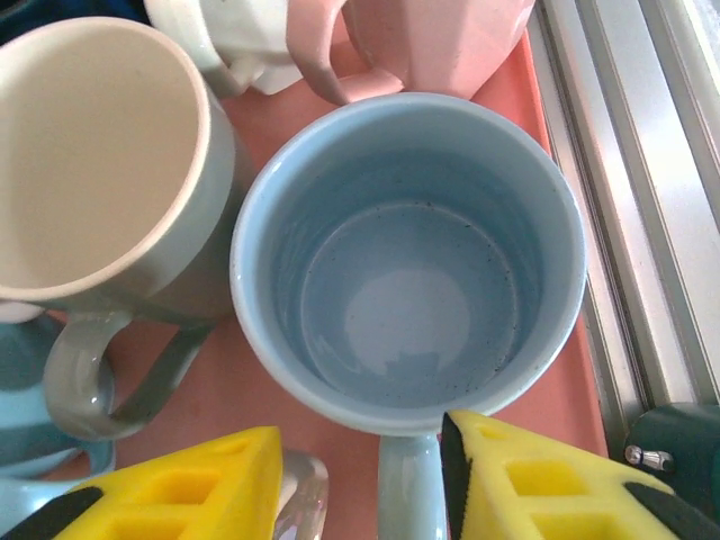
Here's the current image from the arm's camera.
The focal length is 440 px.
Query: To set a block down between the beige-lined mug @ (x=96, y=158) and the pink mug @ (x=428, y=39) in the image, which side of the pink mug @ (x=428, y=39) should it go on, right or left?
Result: left
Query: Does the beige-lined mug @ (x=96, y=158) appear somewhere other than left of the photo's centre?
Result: no
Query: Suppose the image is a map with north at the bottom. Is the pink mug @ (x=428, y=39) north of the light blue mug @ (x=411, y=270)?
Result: no
